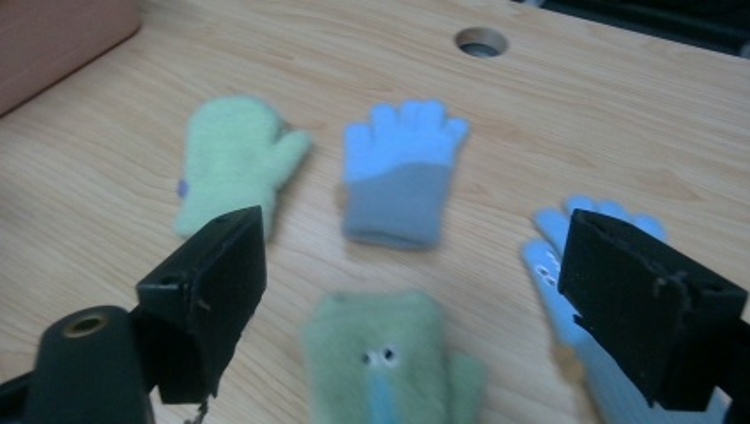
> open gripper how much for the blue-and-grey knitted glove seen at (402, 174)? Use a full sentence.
The blue-and-grey knitted glove seen at (402, 174) is approximately 7.1 cm in width.
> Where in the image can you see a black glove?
I don't see the black glove anywhere in the frame.
